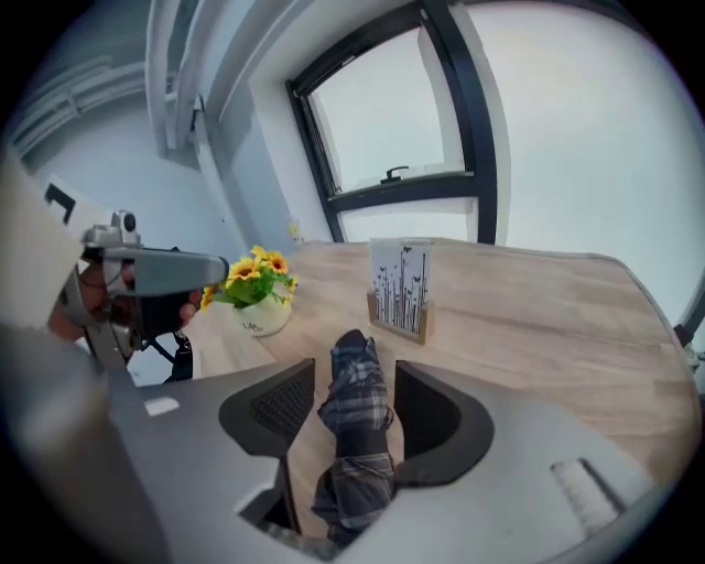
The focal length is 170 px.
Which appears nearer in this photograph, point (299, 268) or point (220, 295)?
point (220, 295)

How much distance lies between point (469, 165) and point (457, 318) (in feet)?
2.057

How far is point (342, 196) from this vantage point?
0.967 meters

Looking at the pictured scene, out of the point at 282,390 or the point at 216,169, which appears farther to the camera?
the point at 216,169

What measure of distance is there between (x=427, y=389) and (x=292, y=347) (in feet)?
0.896

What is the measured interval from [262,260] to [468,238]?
82.8 centimetres

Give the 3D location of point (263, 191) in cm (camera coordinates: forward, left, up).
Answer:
(93.0, 58.6, 56.9)

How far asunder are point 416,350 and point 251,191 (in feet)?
4.612

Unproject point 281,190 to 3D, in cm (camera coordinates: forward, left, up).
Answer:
(80.6, 39.8, 48.6)

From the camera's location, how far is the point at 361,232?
3.482ft

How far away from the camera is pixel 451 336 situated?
21.6 cm

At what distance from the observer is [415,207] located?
2.505ft

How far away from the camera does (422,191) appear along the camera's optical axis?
0.675 m

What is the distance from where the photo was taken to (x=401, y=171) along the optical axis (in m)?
0.732

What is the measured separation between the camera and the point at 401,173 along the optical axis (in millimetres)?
738

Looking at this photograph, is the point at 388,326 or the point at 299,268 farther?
the point at 299,268

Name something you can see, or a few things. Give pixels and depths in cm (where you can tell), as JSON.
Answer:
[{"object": "folded dark plaid umbrella", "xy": [355, 409]}, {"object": "small card holder", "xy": [399, 290], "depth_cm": 23.3}]

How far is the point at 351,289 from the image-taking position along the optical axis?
1.311 feet
